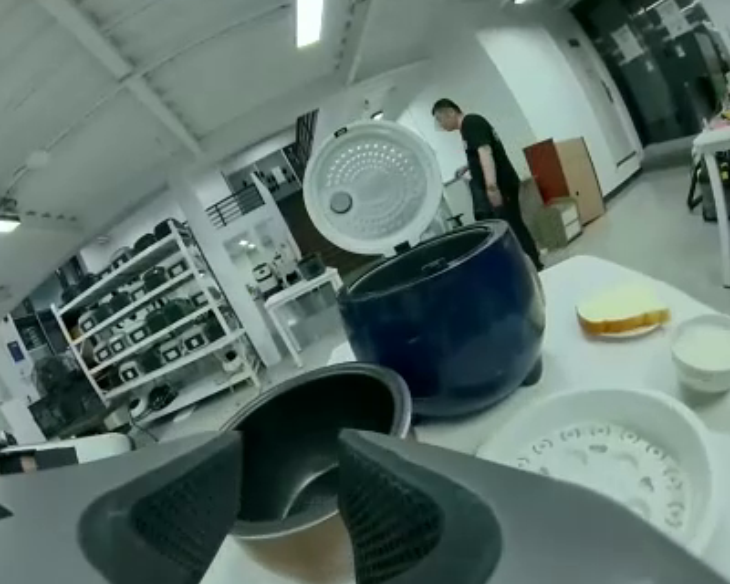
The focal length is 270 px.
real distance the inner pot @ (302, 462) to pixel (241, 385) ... 9.2 ft
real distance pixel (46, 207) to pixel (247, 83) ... 8.5 ft
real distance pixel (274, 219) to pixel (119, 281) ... 10.4 ft
